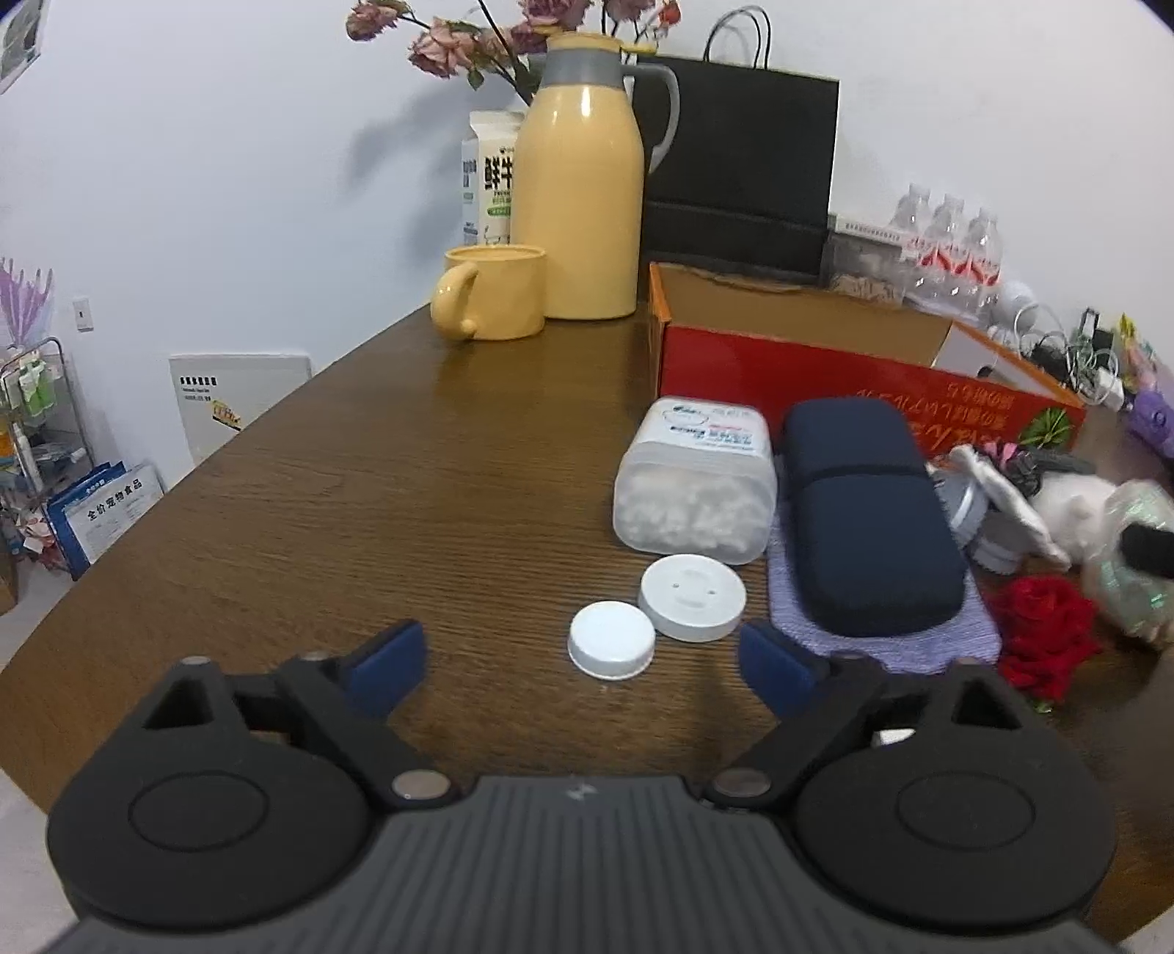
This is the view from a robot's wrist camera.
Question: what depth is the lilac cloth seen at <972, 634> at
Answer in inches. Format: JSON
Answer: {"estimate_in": 6.9}

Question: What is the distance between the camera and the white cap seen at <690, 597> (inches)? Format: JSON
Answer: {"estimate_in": 7.8}

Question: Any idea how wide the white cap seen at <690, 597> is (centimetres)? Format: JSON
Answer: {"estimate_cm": 4.0}

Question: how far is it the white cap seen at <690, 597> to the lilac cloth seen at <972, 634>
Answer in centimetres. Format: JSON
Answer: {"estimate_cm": 12.1}

